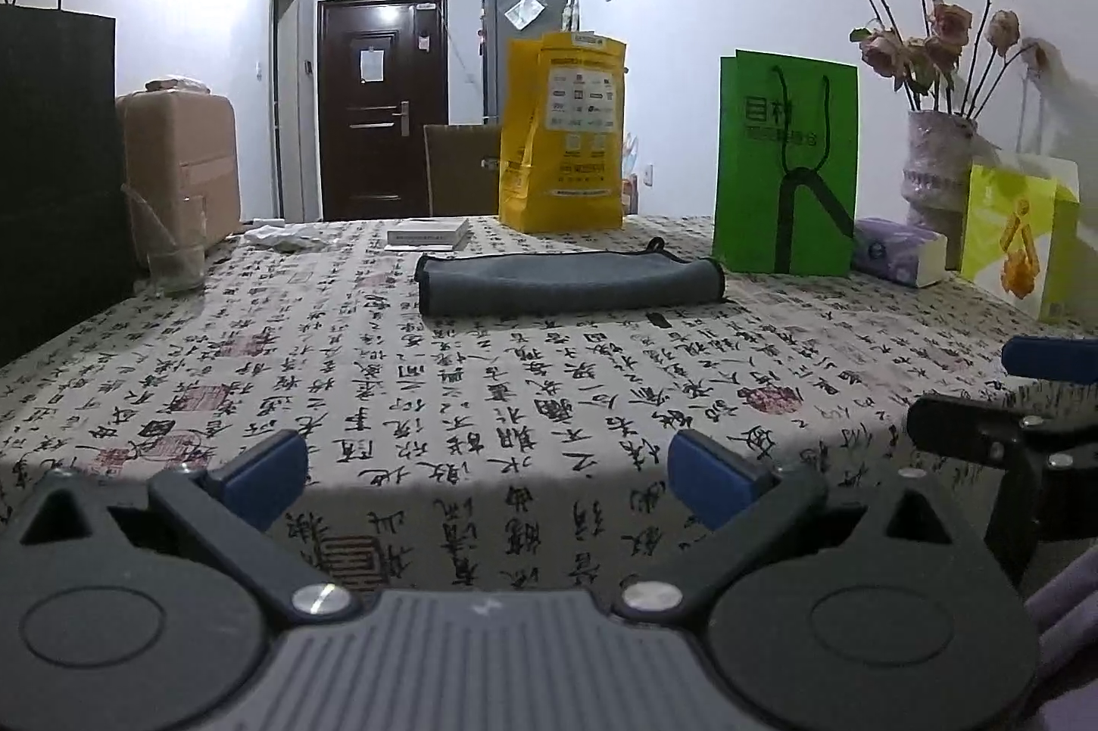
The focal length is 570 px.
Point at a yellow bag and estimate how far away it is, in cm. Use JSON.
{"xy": [563, 142], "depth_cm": 82.4}
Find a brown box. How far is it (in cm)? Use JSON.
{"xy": [186, 166], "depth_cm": 63.6}
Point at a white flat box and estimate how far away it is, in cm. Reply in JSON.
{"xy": [428, 234], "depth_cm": 77.4}
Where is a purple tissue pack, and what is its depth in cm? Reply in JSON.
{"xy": [899, 252], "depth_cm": 58.8}
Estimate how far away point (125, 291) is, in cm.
54.9
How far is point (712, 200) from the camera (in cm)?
175.5
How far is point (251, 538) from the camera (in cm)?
7.0
